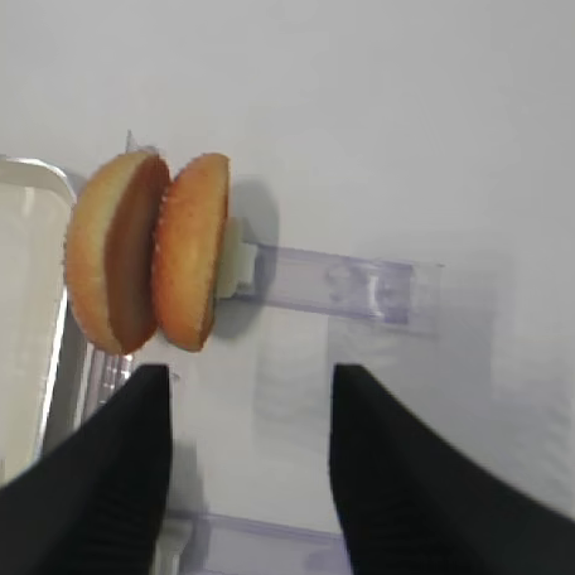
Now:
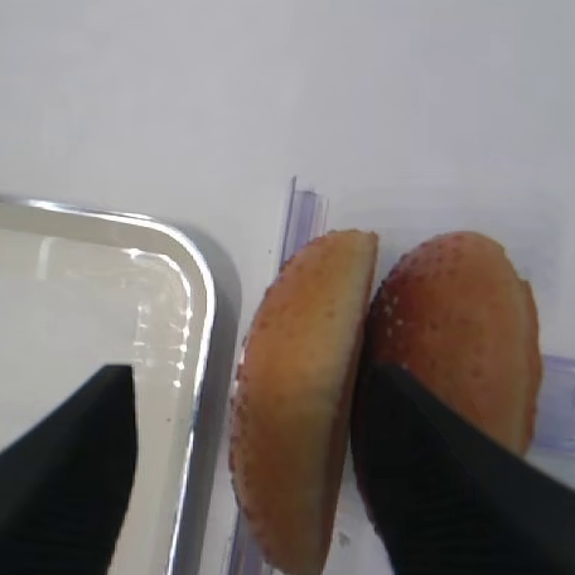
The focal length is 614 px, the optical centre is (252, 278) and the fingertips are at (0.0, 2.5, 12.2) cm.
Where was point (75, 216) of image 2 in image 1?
out of view
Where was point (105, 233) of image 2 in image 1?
[13, 175]
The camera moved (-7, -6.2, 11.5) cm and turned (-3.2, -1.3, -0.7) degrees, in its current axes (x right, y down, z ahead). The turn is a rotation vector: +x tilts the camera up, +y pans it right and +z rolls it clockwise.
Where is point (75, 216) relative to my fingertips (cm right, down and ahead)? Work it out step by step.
Match in image 1: out of view, so can't triangulate
Depth ~ 22.2 cm
Right of the camera = (x - centre x) * depth / focal length = (75 - 252) * 22.2 / 614 = -6.4 cm
Down from the camera = (y - centre y) * depth / focal length = (216 - 278) * 22.2 / 614 = -2.2 cm
From the fingertips = (right, down, depth) - fingertips = (-6.4, -2.2, 22.2) - (0.0, 2.5, 12.2) = (-6.4, -4.7, 10.0) cm
Between the fingers? no
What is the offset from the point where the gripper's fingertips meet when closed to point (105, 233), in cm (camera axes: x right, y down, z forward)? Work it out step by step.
Match in image 1: (13, 175)
Lens distortion: small
Without the rotation = (13, 175) rotated by (3.2, 1.3, 0.7) degrees = (28, 138)
Parallax in y = 138 - 233 = -95 px
Pixels from centre = 138 - 278 = -140 px
Depth = (focal length * move down - pixels from centre * move ahead) / parallax = (614 * (-6.2) - (-140) * 11.5) / (-95) = (-3806.8 - (-1610)) / (-95) = -2196.8 / (-95) = 23.1 cm
Right of the camera = (x - centre x) * depth / focal length = (105 - 252) * 23.1 / 614 = -5.5 cm
Down from the camera = (y - centre y) * depth / focal length = (233 - 278) * 23.1 / 614 = -1.7 cm
From the fingertips = (right, down, depth) - fingertips = (-5.5, -1.7, 23.1) - (0.0, 2.5, 12.2) = (-5.5, -4.2, 10.9) cm
Between the fingers? no
